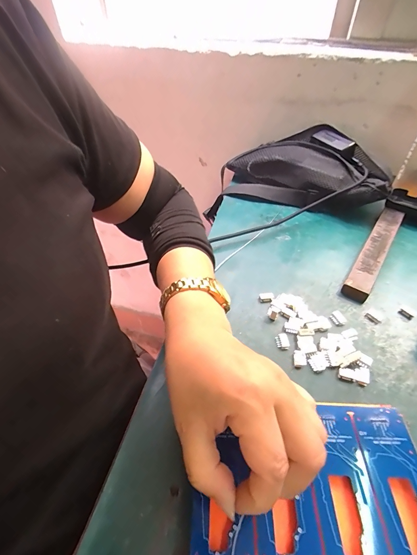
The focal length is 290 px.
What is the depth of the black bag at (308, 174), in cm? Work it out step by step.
Opposite edges: (206, 210), (390, 190)
Actual size: about 31.6 cm
Size in pixels = sqrt((390 - 206)^2 + (210 - 190)^2) = 185 px
Depth = focal length * actual size / size in pixels = 290 * 31.6 / 185 = 49.5 cm
